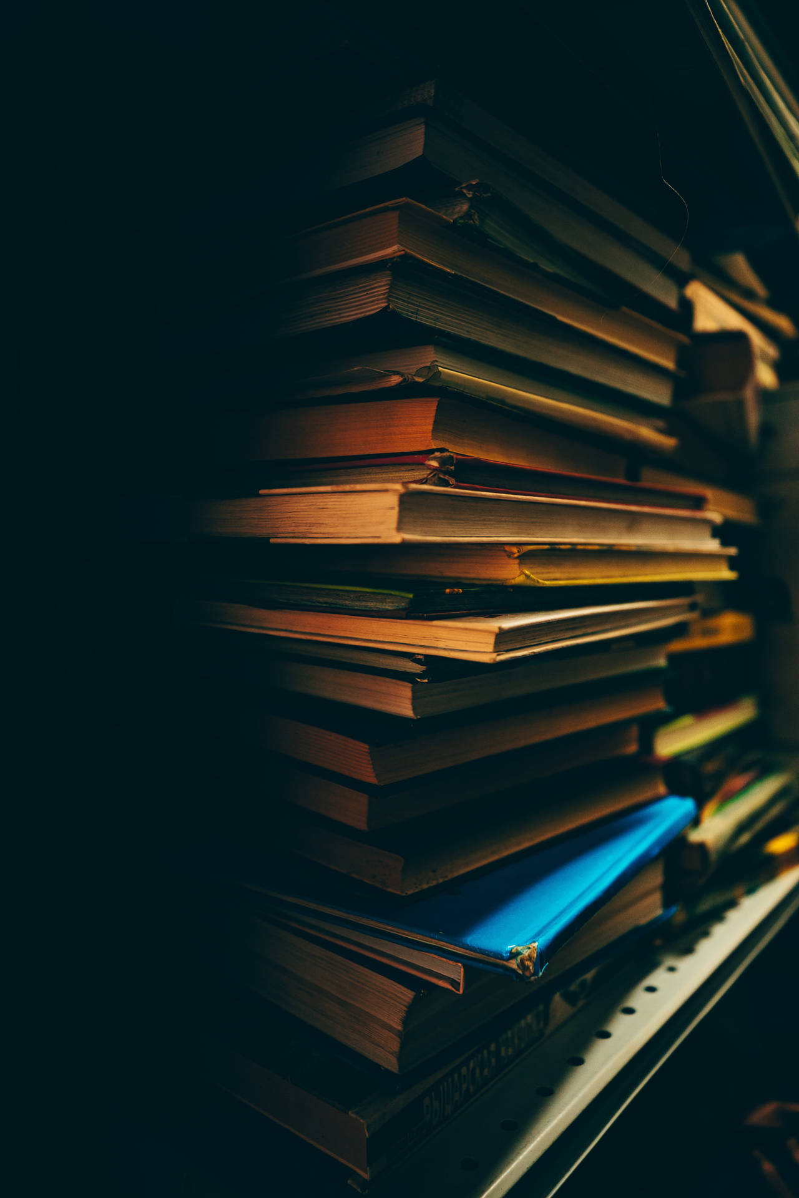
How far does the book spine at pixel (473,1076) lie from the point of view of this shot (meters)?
0.385m
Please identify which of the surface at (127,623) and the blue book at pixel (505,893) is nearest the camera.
the blue book at pixel (505,893)
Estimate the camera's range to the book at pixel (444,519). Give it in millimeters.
351mm
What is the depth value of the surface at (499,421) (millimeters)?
392mm
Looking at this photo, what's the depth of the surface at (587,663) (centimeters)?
44.8cm
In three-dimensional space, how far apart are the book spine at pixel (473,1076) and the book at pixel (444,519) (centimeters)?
22.8cm
